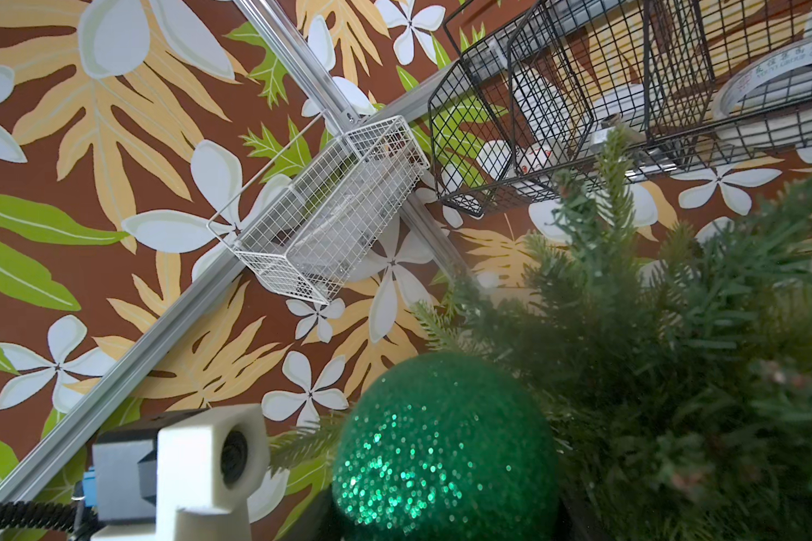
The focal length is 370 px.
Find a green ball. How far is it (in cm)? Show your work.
Pixel: (449, 480)
Opposite edges: (339, 516), (556, 454)
Size in pixels = √((556 − 339)² + (516 − 454)²) = 226 px
Physical size ≈ 5.1 cm
Distance from the camera = focal length × physical size ÷ size in pixels = 370 × 5.1 ÷ 226 = 8.3 cm
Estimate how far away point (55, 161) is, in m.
0.410
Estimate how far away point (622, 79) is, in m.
0.382
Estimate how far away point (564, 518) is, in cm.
8.0
